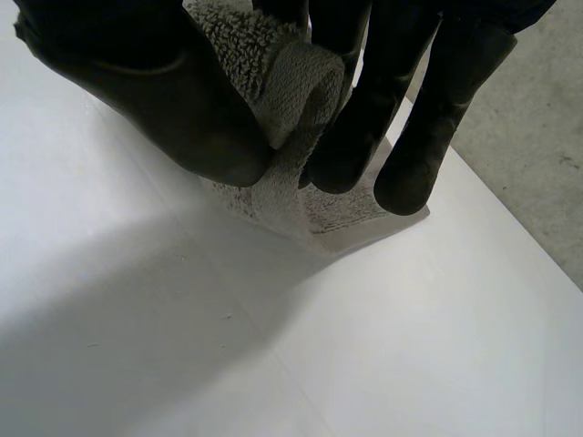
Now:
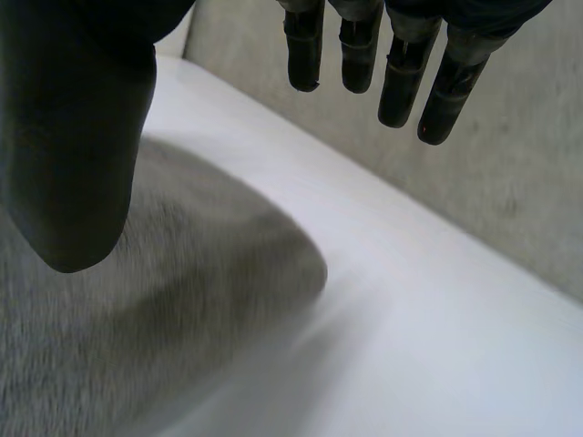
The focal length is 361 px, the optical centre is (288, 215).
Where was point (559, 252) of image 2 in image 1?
[480, 129]
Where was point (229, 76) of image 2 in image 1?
out of view
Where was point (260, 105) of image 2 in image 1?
out of view
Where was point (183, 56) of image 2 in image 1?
out of view
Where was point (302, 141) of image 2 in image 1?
out of view
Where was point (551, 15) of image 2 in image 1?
out of view
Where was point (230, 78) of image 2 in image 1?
out of view
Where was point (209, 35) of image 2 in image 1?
out of view
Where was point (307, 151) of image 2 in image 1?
out of view
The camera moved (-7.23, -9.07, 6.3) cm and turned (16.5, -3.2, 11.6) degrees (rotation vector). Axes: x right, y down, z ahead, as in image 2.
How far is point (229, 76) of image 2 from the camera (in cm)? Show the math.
Match in image 1: out of view, so can't triangulate
Estimated depth: about 81.5 cm
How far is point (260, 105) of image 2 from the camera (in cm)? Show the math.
Match in image 1: out of view, so can't triangulate
Estimated depth: about 77.1 cm
